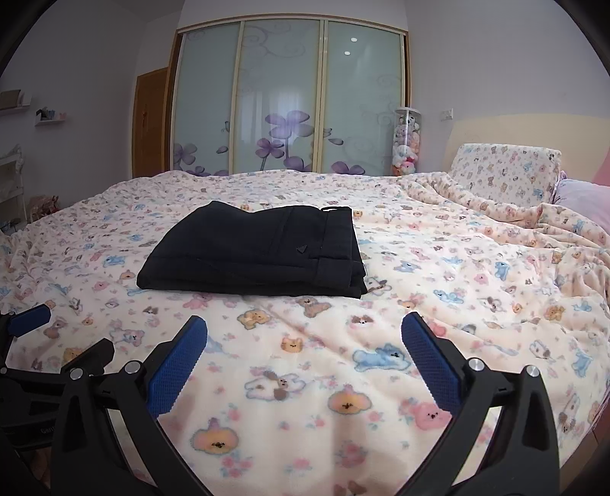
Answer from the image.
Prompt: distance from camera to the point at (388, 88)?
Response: 184.9 cm

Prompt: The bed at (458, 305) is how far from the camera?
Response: 24.0 cm

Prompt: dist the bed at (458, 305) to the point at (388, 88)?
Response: 241.2 cm

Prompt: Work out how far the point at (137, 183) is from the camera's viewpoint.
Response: 88.8 cm

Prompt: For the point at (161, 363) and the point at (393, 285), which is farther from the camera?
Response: The point at (393, 285)

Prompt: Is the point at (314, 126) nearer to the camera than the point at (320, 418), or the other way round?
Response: The point at (320, 418)

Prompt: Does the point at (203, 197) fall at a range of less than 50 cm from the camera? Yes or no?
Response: No

